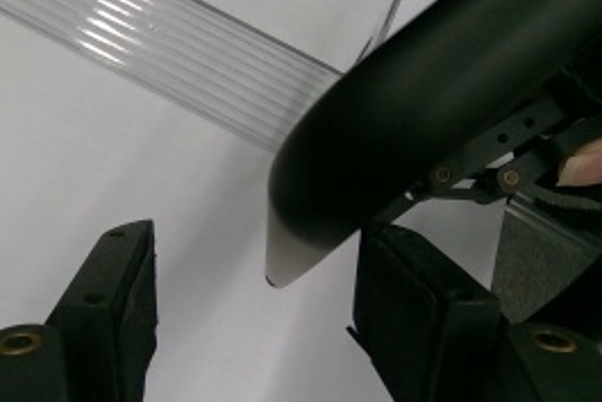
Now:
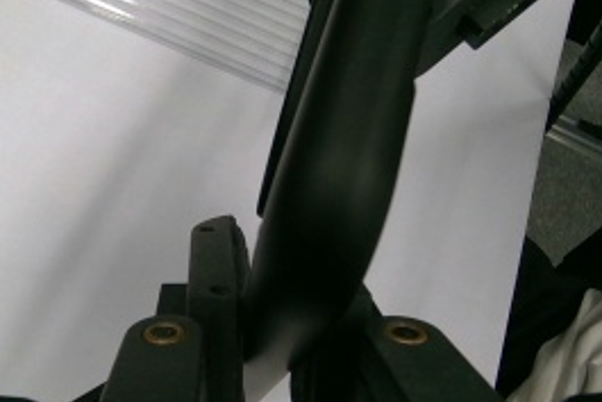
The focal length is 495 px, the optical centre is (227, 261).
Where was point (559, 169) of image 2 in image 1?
[517, 242]
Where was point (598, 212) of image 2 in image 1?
[552, 285]
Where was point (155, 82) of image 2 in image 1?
[150, 129]
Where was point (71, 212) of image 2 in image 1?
[59, 244]
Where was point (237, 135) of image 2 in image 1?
[224, 184]
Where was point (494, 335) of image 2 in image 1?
hidden
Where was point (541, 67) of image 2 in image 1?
hidden
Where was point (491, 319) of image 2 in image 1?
hidden
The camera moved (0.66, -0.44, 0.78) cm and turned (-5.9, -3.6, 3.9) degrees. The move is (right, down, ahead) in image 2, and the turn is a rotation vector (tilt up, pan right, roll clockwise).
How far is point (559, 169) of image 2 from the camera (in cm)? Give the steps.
In image 1: (517, 242)
Lens distortion: small
Without the rotation = (517, 242) rotated by (5.9, 3.6, -3.9) degrees = (560, 167)
Disparity in y = 167 - 169 = -2 px, too small to triangulate
Depth ≈ 120.1 cm
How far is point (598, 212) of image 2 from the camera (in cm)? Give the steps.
In image 1: (552, 285)
Lens distortion: small
Without the rotation = (552, 285) rotated by (5.9, 3.6, -3.9) degrees = (599, 210)
Disparity in y = 210 - 212 = -2 px, too small to triangulate
Depth ≈ 117.6 cm
